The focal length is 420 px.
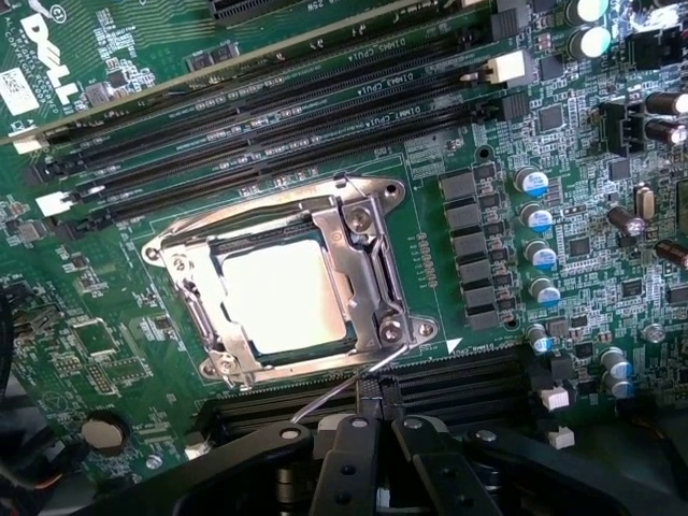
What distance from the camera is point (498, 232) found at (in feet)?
0.481

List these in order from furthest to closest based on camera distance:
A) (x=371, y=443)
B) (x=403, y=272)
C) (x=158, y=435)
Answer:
(x=158, y=435) → (x=403, y=272) → (x=371, y=443)

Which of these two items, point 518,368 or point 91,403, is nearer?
point 518,368

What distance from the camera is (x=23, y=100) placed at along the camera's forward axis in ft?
0.473

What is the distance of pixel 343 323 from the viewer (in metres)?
0.159

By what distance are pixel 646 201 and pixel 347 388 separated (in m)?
0.128

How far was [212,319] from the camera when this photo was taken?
0.165m

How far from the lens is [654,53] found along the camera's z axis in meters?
0.114

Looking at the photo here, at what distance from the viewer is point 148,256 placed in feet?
0.537

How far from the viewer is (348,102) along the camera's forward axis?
5.20 inches

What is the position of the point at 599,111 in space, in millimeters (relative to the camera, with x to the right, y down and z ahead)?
(79, -47, 129)

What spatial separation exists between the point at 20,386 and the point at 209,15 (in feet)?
0.689

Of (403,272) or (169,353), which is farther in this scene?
(169,353)

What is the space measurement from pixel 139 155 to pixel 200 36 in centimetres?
4.5

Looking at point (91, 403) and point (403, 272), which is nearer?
point (403, 272)

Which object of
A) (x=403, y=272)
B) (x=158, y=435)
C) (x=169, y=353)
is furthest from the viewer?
(x=158, y=435)

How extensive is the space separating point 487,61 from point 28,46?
145 millimetres

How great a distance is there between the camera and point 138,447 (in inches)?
8.20

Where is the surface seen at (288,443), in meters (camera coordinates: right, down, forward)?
(-0.013, 0.042, 0.099)

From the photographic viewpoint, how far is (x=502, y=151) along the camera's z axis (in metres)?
0.136

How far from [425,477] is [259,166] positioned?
0.348 ft

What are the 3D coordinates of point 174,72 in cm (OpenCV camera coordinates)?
(-5.5, -6.2, 13.6)

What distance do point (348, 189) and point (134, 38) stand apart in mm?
83
